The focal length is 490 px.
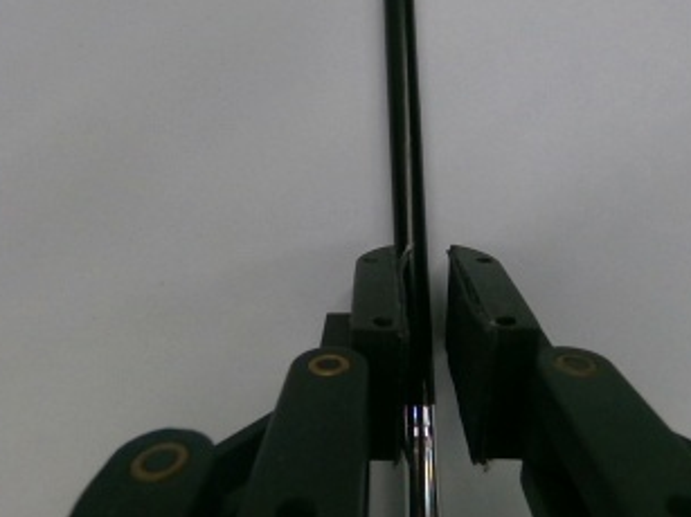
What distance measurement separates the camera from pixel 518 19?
0.116 metres

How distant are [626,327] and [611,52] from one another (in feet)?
0.215

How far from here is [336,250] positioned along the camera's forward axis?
0.366 ft

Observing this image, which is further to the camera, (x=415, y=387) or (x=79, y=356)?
(x=79, y=356)

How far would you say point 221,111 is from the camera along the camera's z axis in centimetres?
11.7

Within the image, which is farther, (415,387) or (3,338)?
(3,338)

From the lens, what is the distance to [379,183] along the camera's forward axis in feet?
0.370

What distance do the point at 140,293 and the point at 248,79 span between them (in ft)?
0.184

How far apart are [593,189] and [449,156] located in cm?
3.4

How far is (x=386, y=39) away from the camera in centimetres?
11.6

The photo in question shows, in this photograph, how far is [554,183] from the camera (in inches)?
4.36

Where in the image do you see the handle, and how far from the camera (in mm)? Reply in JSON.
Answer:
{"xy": [406, 127], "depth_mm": 111}

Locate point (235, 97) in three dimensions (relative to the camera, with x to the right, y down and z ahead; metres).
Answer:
(-0.026, -0.038, 0.117)

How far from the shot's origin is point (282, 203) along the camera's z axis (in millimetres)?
113

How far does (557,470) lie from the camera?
2.45 inches

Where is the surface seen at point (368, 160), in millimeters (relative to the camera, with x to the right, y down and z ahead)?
(5, -23, 114)
